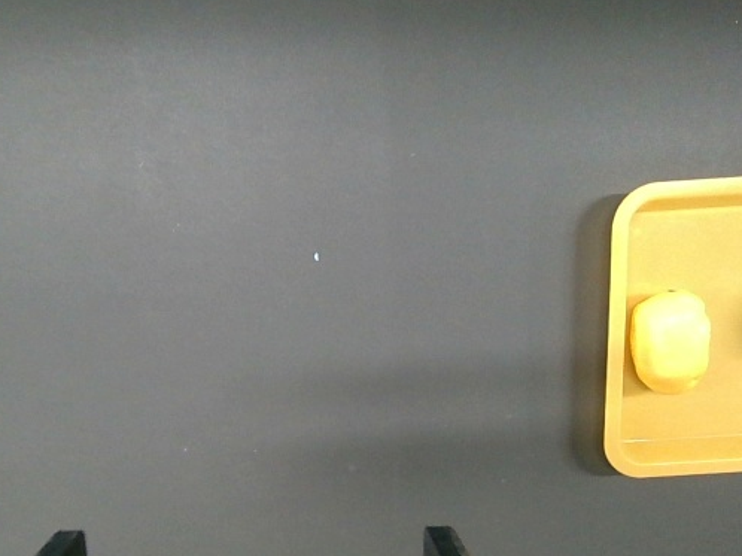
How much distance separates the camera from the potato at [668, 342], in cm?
Approx. 48.4 centimeters.
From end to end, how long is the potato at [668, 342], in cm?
Approx. 8.9 centimeters.
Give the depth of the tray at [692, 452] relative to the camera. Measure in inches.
Approx. 21.0 inches.
